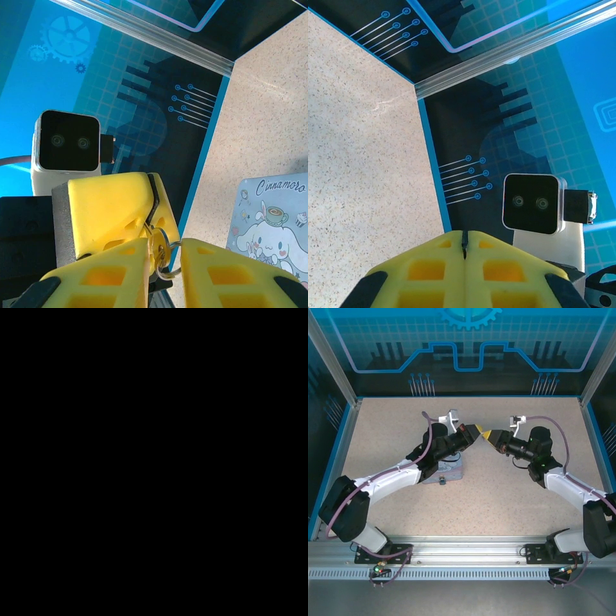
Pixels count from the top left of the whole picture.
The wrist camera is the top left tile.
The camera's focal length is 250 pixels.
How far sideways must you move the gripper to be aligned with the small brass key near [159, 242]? For the small brass key near [159, 242]: 0.1 inches to the left.
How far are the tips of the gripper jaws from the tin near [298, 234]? Roughly 8.7 inches.
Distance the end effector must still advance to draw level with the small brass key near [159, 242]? Something like 0.4 inches.
